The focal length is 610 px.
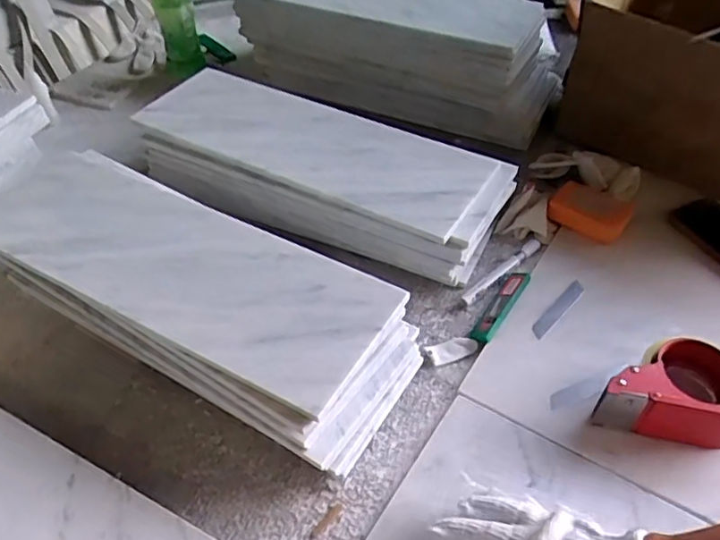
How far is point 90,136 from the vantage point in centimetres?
104.6

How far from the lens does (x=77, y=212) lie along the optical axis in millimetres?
683

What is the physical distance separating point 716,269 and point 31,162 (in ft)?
3.119

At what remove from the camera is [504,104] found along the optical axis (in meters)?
0.864

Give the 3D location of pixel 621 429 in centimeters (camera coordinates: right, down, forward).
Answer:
(25.1, 15.3, 57.3)

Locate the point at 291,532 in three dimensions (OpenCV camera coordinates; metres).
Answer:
(-0.061, 0.234, 0.545)

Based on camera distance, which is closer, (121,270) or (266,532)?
(266,532)

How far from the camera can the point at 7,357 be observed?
0.694 meters

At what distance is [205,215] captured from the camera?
2.178ft

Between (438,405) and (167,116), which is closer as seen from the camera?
(438,405)

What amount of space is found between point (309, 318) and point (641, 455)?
0.349 m

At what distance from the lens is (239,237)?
63.3 cm

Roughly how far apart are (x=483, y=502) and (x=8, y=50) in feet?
7.038

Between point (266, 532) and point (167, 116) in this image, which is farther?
point (167, 116)

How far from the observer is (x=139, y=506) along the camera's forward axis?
0.541m

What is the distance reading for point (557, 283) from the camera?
0.708 meters

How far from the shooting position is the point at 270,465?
587 millimetres

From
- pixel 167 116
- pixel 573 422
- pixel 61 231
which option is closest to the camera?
pixel 573 422

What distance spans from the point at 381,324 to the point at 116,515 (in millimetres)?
281

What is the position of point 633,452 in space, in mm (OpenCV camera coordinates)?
(267, 178, 580)

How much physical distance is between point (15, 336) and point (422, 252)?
473mm

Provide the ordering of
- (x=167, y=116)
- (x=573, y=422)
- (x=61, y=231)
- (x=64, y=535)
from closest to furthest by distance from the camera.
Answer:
(x=64, y=535), (x=573, y=422), (x=61, y=231), (x=167, y=116)

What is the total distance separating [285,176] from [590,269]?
0.381 m
